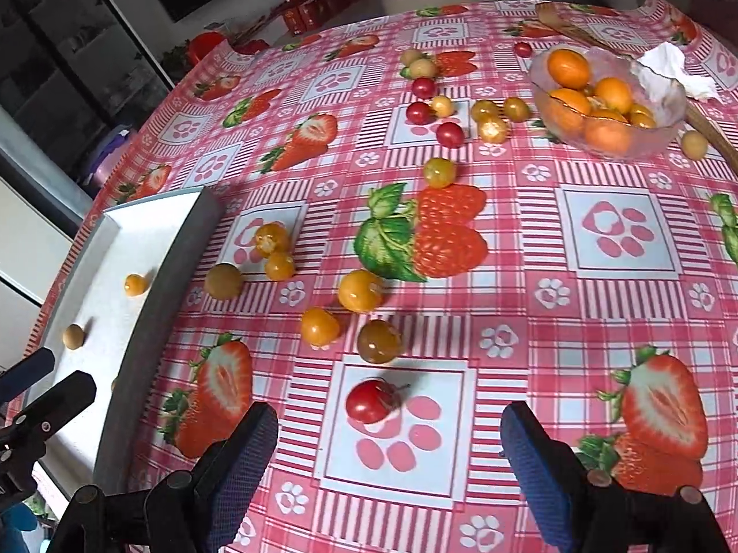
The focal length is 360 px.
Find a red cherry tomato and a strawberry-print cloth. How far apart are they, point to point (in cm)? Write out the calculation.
Red cherry tomato: pixel (369, 401), depth ≈ 15.7 cm
Strawberry-print cloth: pixel (616, 325), depth ≈ 15.7 cm
Difference in the image plane ≈ 13.1 cm
Depth difference = 15.7 − 15.7 = 0.0 cm
Distance = √(difference in the image plane² + depth difference²) = √(13.1² + 0.0²) = 13.1 cm
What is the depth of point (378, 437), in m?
0.168
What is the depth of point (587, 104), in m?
0.191
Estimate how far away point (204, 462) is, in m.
0.078
